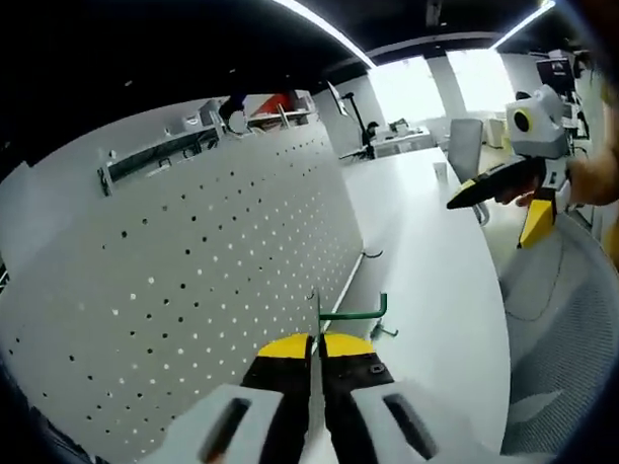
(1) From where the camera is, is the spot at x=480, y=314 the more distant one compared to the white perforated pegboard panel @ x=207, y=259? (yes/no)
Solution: yes
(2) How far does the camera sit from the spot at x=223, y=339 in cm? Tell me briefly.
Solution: 21.9cm, roughly.
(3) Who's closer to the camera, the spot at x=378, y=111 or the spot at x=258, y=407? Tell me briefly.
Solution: I'd say the spot at x=258, y=407.
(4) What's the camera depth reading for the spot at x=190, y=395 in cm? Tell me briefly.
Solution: 16.3cm or so.
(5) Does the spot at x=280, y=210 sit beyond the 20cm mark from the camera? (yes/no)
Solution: yes
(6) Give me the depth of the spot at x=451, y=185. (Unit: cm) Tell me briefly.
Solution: Looks like 77.6cm.
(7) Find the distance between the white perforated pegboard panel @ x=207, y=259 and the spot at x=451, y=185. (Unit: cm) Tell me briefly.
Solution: It's about 95.1cm.
